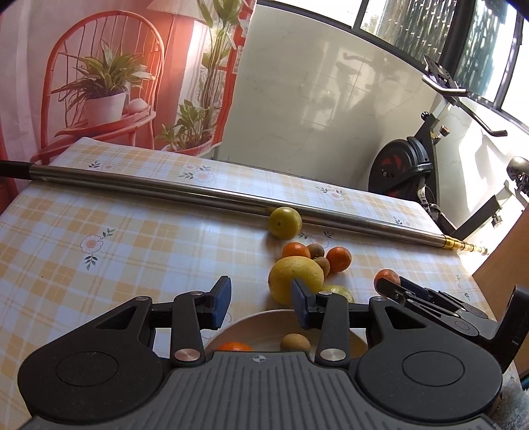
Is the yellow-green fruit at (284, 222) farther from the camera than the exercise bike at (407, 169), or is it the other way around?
Probably the exercise bike.
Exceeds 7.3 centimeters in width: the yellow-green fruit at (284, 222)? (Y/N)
N
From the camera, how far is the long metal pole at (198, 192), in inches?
About 13.7 inches from the camera.
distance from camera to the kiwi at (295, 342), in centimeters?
I'd say 20.8 centimeters.
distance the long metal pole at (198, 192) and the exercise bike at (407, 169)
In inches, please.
Estimated: 45.7 inches.
